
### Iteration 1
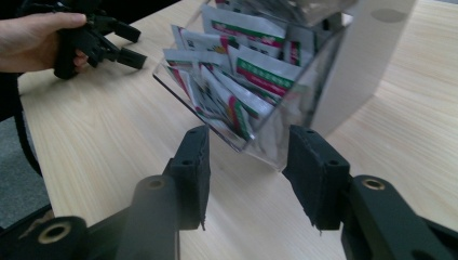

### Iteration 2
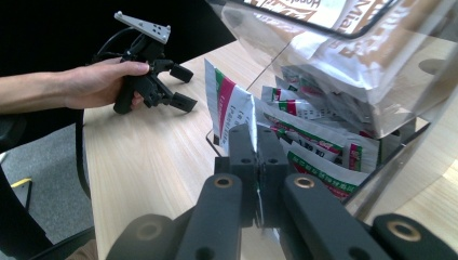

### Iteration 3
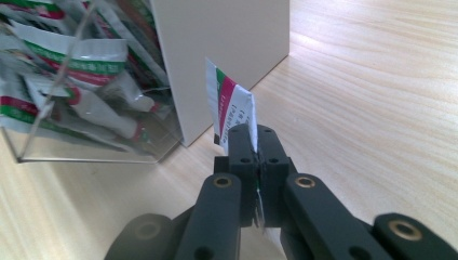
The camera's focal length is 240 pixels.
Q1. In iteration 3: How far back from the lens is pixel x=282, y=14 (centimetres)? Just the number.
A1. 17.8

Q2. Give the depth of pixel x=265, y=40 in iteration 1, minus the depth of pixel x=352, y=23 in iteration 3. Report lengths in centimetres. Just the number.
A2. -5.8

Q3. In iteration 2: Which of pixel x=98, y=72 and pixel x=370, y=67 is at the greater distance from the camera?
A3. pixel x=98, y=72

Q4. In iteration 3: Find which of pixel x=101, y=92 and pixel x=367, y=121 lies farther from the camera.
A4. pixel x=367, y=121

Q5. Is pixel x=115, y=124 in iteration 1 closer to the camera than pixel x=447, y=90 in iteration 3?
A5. No

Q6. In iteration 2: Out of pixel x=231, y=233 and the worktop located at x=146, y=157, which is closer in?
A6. pixel x=231, y=233

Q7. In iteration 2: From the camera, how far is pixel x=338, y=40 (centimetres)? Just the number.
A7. 10.1

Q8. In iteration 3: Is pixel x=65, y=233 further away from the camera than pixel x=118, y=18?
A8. Yes

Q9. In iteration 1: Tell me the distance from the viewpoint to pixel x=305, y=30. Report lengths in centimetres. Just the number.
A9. 15.7

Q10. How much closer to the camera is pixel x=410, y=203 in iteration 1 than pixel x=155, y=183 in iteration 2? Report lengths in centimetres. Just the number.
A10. 10.8

